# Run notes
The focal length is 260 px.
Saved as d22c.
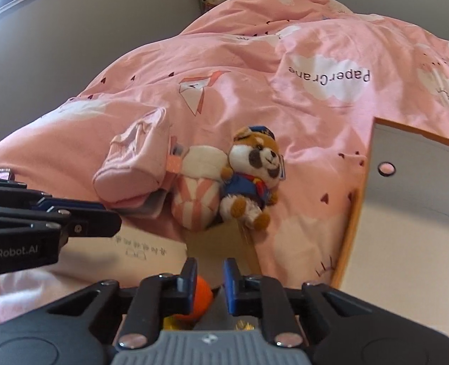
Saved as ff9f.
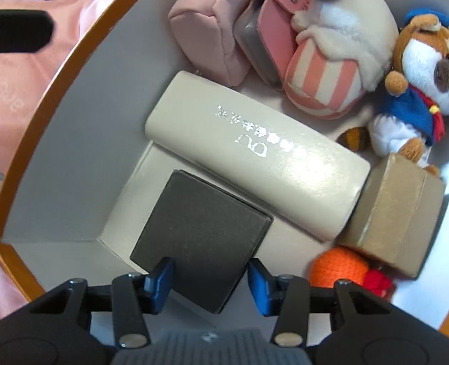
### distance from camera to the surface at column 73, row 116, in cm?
13.3cm.

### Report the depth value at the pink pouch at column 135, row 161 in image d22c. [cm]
24.1cm.

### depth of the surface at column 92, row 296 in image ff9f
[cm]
7.7cm.

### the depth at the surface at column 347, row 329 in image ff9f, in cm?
5.5cm.

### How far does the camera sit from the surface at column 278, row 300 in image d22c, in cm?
8.0cm.

